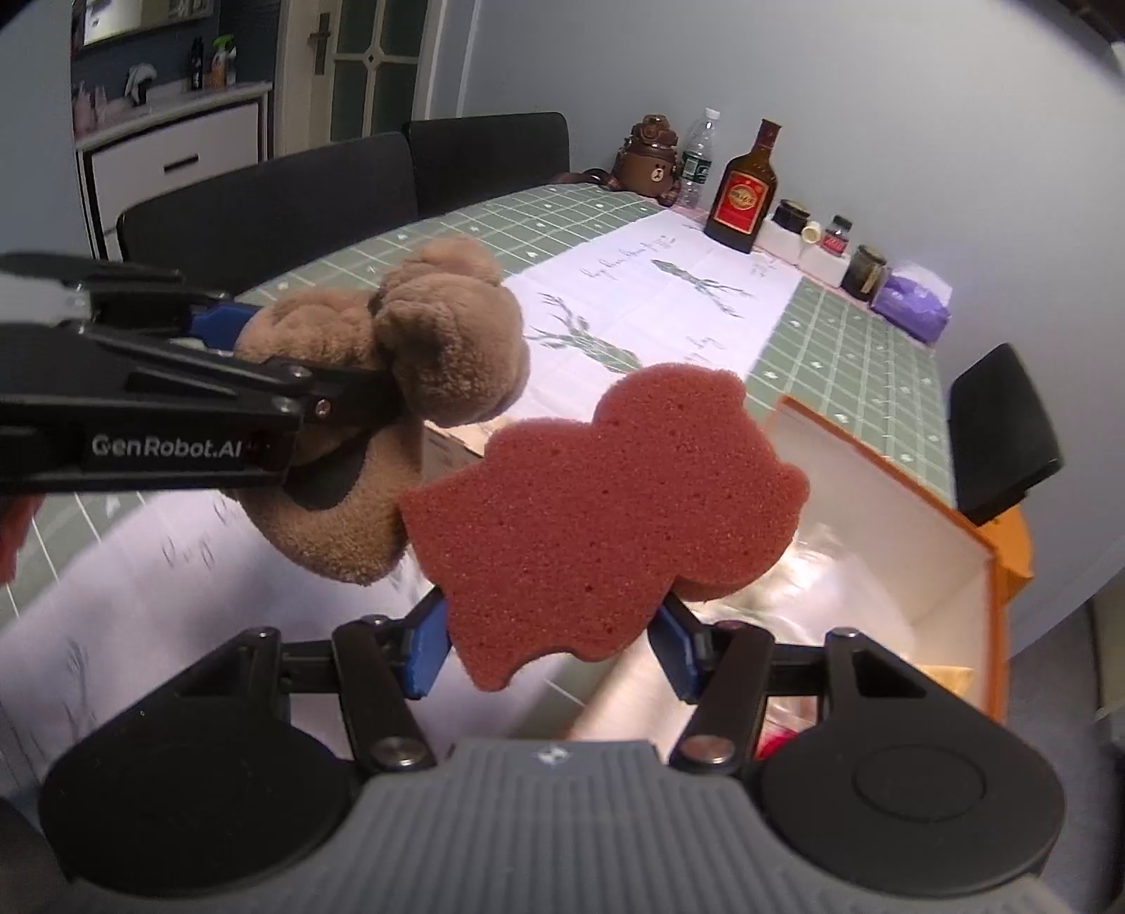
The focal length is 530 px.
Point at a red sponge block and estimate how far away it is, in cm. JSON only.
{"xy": [556, 544], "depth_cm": 13.2}
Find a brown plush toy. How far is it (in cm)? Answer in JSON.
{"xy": [439, 322], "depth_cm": 14.3}
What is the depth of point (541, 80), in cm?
97.0
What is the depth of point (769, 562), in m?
0.13
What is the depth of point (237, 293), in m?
0.49
